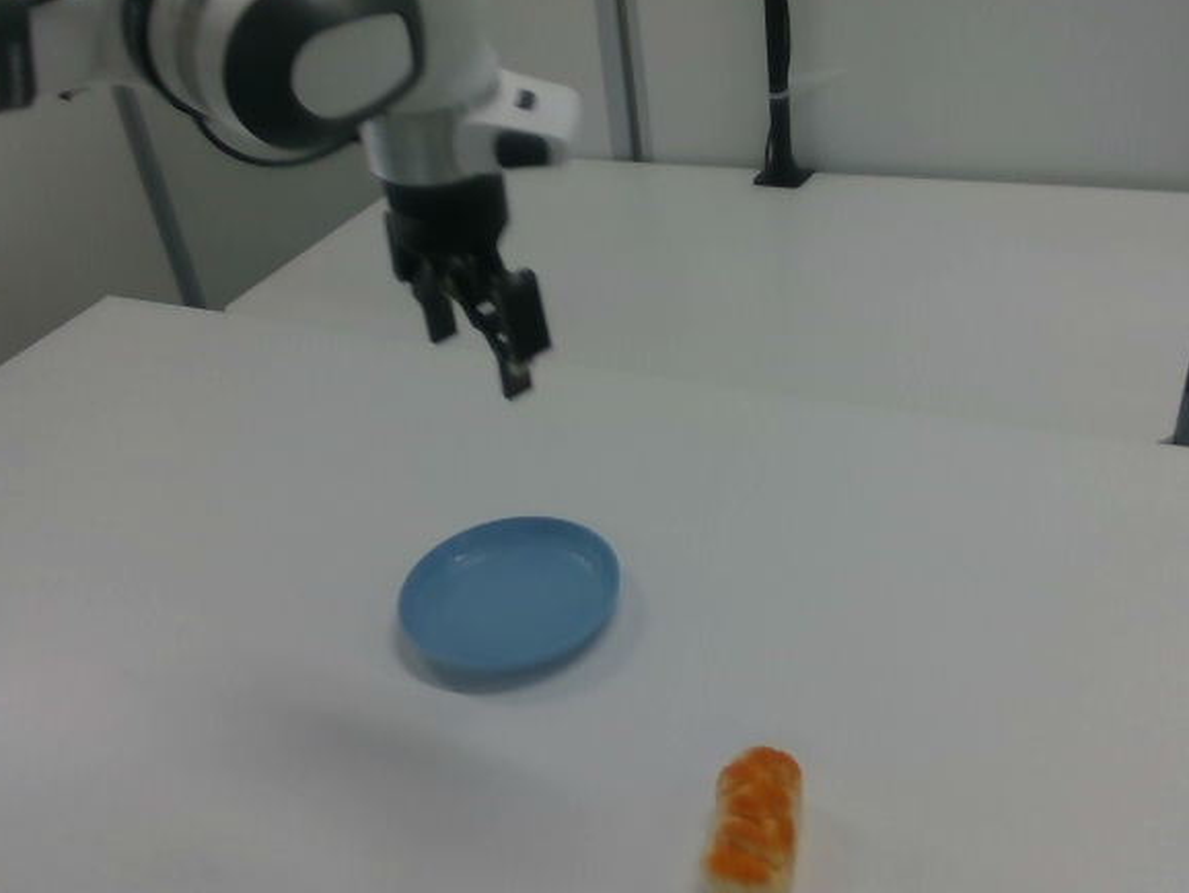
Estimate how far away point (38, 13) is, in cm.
63.4
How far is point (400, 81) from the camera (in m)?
0.66
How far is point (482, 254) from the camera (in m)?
0.78
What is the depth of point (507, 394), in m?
0.84
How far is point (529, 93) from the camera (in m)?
0.74
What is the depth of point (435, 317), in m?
0.89
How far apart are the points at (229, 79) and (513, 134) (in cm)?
17.0
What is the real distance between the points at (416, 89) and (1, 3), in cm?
21.1
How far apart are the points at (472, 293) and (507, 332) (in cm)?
3.9
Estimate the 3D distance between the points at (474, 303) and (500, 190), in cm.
7.5
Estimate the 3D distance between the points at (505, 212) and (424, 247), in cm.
5.7
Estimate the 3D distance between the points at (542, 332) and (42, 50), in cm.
32.3
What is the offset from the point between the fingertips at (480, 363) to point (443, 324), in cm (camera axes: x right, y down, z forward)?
-2.8, -2.9, 1.9
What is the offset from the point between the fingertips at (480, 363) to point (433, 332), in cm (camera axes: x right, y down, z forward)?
-3.6, -2.3, 1.6
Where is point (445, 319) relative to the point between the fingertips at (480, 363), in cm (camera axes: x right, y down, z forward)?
-2.7, -3.2, 1.8
